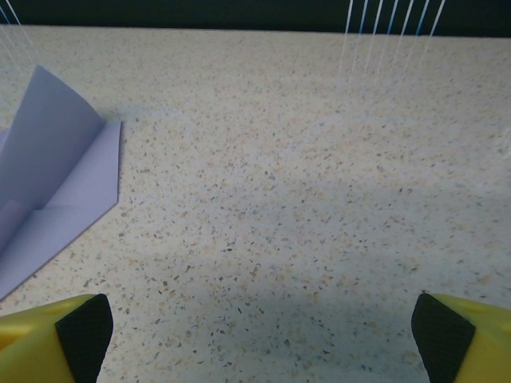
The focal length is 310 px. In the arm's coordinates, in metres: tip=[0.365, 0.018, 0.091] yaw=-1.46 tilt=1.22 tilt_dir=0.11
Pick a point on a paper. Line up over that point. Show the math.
Paper: at (59, 151)
Where the gripper would land: (264, 378)
Gap right in the picture: about -0.152 m
Gap up in the picture: about 0.149 m
Picture right, in the arm's axes = (cos(yaw), sin(yaw)) = (cos(-1.46), sin(-1.46)) = (0.111, -0.994)
Picture up, in the arm's axes = (-sin(yaw), cos(yaw)) = (0.994, 0.111)
Move = gap right * picture right + gap up * picture up = -0.152 * (0.111, -0.994) + 0.149 * (0.994, 0.111) = (0.131, 0.168) m
Target = tip + move = (0.365, 0.018) + (0.131, 0.168) = (0.496, 0.186) m
Length of the move = sqrt(0.131^2 + 0.168^2) = 0.213 m
Lined up before the move (within 0.02 m)? 0.213 >= 0.02, so no
